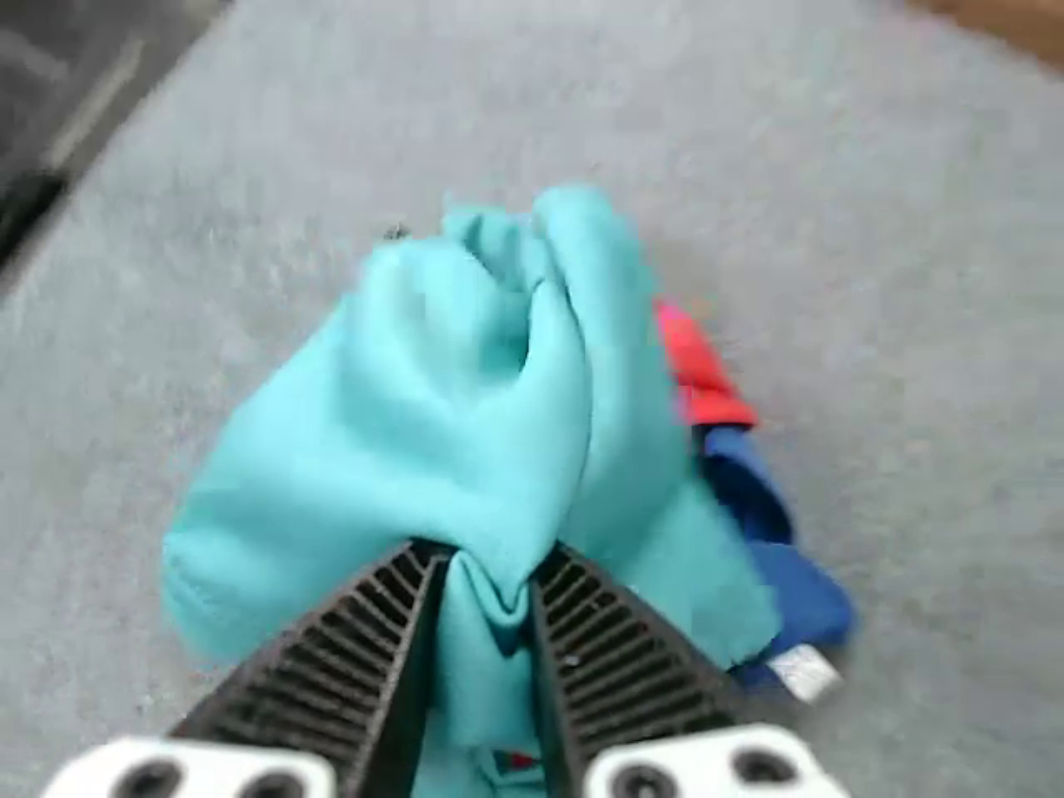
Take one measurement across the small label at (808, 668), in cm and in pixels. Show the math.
True span ≈ 1.6 cm
Opposite edges: (787, 686), (823, 656)
Span in the image = √((823 − 787)² + (686 − 656)²) = 47 px
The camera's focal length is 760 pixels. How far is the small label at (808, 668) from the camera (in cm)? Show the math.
Depth = focal length × true span ÷ span in the image = 760 × 1.6 ÷ 47 = 25.9 cm
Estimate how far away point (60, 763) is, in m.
0.330
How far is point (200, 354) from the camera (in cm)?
37.9
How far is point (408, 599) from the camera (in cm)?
11.0
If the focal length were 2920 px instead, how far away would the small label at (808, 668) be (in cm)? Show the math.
Depth = focal length × true span ÷ span in the image = 2920 × 1.6 ÷ 47 = 99.4 cm
